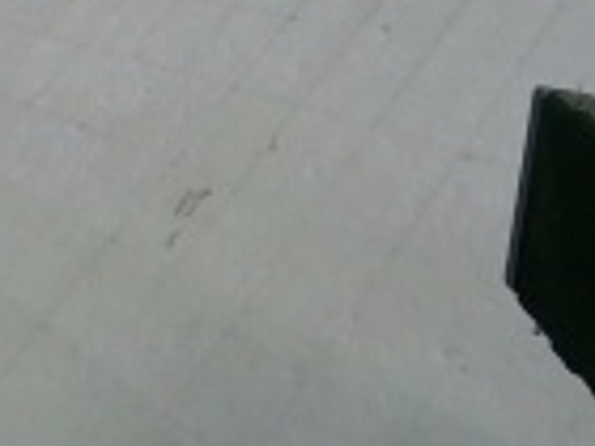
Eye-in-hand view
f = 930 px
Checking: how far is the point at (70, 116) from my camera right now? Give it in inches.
9.2 inches

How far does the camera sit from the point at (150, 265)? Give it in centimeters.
19.5 centimeters

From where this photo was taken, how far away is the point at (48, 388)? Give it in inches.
7.3 inches

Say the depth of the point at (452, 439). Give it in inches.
6.1 inches

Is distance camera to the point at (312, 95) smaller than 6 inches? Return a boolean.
False

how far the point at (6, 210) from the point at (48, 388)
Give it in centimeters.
5.6 centimeters

